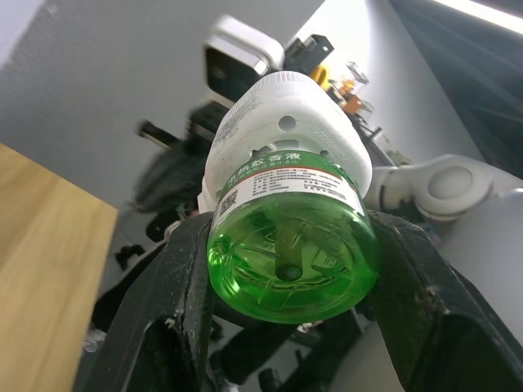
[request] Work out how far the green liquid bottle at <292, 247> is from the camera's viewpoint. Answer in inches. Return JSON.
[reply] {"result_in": 3.0}
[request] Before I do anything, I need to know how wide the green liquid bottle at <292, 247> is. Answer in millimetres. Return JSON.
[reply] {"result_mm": 38}
